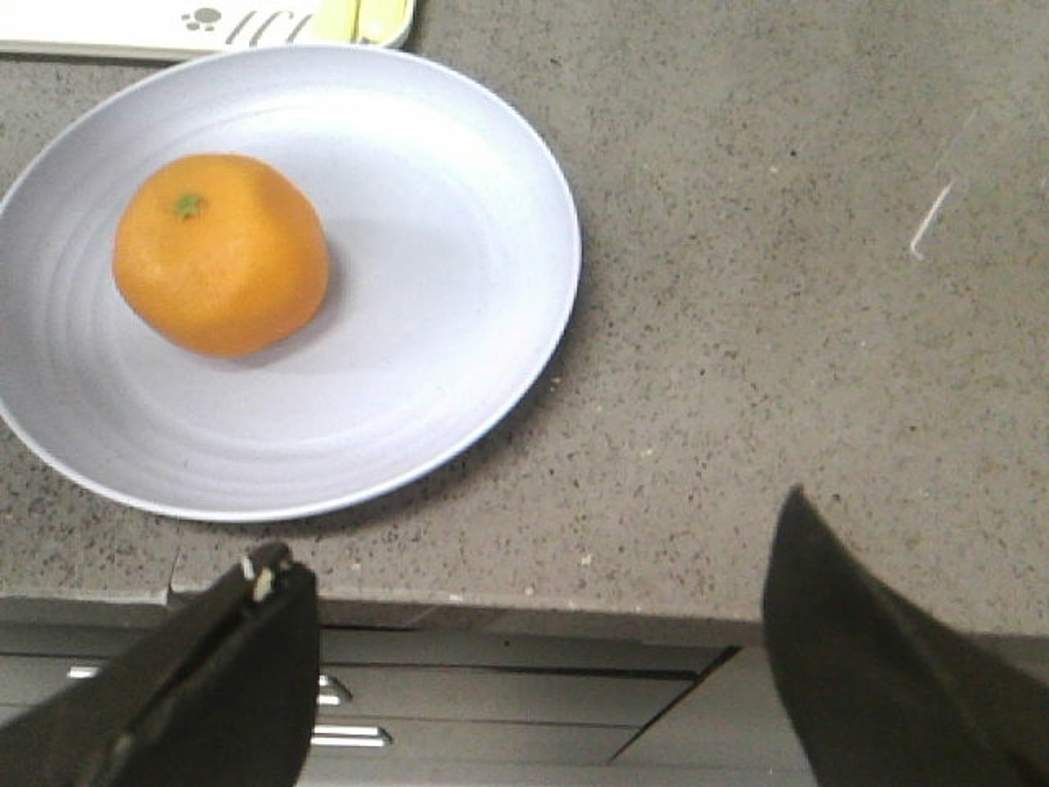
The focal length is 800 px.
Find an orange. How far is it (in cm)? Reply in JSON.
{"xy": [220, 253], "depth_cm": 27.2}
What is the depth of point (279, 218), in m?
0.282
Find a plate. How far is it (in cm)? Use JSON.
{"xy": [443, 200], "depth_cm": 35.5}
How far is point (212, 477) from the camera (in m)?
0.287
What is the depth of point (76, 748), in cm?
6.7
